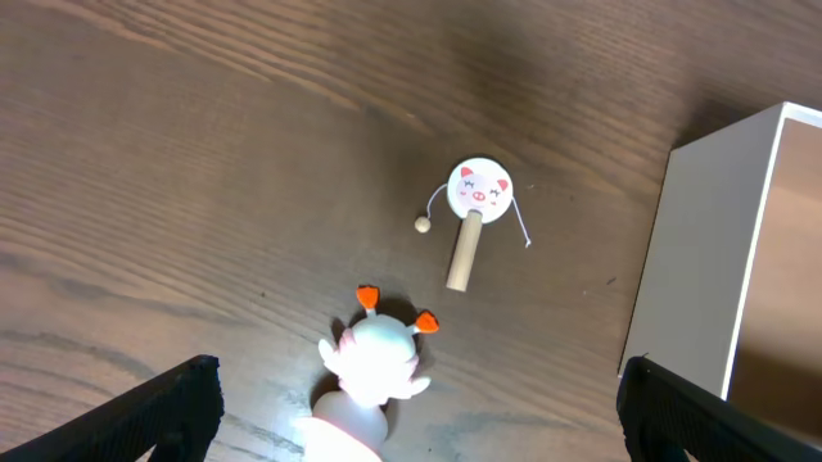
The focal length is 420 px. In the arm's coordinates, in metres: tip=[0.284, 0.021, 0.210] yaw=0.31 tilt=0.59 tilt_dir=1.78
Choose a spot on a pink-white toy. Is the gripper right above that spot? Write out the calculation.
Pink-white toy: at (373, 359)
Spot straight below the gripper: (394, 316)
Offset right in the picture ≈ -0.014 m
Offset up in the picture ≈ -0.026 m
Picture right, in the arm's axes = (cos(yaw), sin(yaw)) = (cos(0.31), sin(0.31)) = (0.952, 0.305)
Picture up, in the arm's axes = (-sin(yaw), cos(yaw)) = (-0.305, 0.952)
Move = offset right · picture right + offset up · picture up = -0.014 · (0.952, 0.305) + (-0.026) · (-0.305, 0.952) = (-0.005, -0.029) m
New position = tip + move = (0.284, 0.021) + (-0.005, -0.029) = (0.279, -0.008) m
Length of the move = √((-0.005)² + (-0.029)²) = 0.029 m
Lined up (within 0.02 m)? 0.029 ≥ 0.02, so no
